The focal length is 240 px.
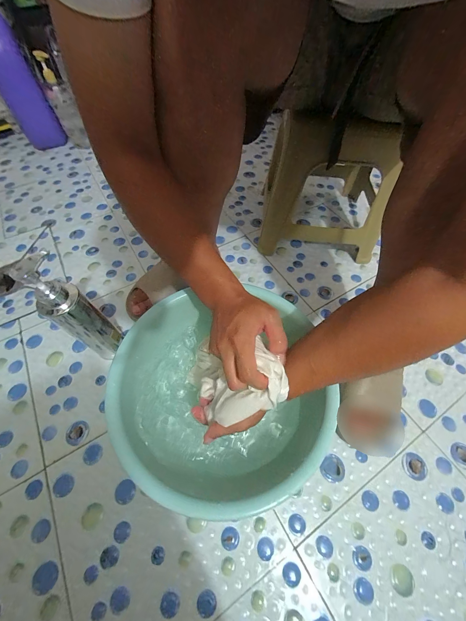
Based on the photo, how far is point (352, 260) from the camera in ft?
2.134

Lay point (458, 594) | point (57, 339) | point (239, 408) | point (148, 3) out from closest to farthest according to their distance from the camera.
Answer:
point (148, 3) < point (239, 408) < point (458, 594) < point (57, 339)

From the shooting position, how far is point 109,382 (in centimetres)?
35.6

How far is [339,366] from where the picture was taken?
0.267m

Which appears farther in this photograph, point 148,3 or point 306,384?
point 306,384

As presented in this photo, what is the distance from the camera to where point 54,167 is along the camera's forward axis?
85.1 cm

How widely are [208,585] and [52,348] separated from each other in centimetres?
50.1

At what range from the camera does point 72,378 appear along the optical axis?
1.605ft

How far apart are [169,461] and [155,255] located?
0.483 metres

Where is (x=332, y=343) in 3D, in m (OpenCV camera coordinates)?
(0.113, 0.038, 0.275)

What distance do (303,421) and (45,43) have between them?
1.339 m

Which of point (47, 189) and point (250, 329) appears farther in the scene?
point (47, 189)

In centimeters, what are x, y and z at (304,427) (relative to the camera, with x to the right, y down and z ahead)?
(11.4, 18.5, 38.2)

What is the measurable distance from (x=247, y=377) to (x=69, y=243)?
26.85 inches

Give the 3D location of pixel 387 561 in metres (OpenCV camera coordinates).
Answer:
(0.228, 0.371, 0.357)

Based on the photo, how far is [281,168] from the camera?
1.687ft

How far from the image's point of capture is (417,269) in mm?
235

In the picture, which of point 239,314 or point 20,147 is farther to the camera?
point 20,147

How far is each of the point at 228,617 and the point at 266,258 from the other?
2.139 ft

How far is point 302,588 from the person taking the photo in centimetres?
34.2

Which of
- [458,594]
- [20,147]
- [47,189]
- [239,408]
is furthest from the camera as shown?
[20,147]

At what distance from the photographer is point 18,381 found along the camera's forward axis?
485 millimetres

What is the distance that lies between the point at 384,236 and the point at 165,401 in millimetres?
436
